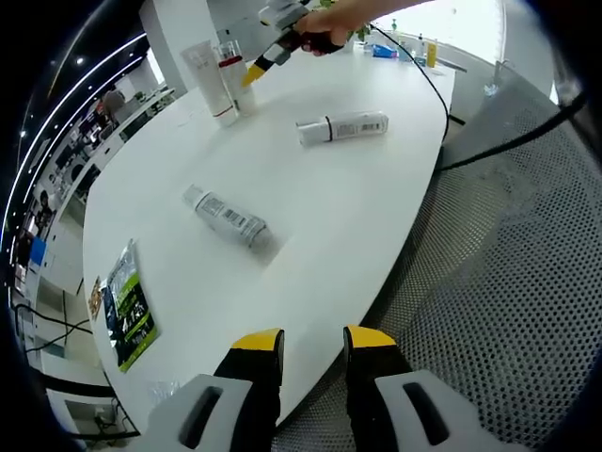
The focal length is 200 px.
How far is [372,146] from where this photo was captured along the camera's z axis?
0.733 ft

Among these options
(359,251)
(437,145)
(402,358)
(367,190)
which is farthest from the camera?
(437,145)

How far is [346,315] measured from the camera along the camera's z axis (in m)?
0.137

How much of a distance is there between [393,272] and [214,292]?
156 millimetres

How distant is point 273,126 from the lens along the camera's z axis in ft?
0.912

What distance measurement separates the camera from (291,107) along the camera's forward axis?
308 mm

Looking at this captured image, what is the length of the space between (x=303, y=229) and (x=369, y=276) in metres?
0.071

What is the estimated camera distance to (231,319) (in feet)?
0.478

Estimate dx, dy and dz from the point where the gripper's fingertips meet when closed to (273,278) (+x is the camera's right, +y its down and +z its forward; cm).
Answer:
(-2.8, -1.7, 3.5)

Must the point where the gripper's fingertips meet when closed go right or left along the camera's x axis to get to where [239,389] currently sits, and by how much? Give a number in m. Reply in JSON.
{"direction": "left", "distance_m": 0.023}

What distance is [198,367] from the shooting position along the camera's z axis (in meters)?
0.126

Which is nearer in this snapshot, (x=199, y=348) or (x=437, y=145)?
(x=199, y=348)

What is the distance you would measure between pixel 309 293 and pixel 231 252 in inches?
3.27

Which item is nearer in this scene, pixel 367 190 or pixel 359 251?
pixel 359 251

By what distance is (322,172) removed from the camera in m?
0.209

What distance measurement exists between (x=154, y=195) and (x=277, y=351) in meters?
0.321

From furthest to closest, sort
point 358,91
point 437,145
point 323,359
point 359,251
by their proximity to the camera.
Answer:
point 358,91 > point 437,145 > point 359,251 > point 323,359

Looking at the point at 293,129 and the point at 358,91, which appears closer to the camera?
the point at 293,129

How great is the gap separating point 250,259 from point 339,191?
0.107 meters

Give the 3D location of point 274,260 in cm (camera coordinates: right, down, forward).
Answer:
(-3.0, 1.9, 16.7)

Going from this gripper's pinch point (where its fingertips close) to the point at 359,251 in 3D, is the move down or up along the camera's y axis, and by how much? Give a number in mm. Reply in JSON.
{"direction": "up", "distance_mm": 39}

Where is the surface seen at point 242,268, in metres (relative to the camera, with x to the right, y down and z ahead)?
(-0.060, 0.027, 0.167)

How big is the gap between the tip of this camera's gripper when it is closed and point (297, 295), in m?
0.027

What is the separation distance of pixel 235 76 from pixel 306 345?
40.0cm

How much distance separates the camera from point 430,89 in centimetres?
33.6

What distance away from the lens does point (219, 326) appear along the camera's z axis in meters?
0.144

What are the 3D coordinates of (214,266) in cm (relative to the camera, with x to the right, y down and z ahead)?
(-9.0, 2.6, 17.2)
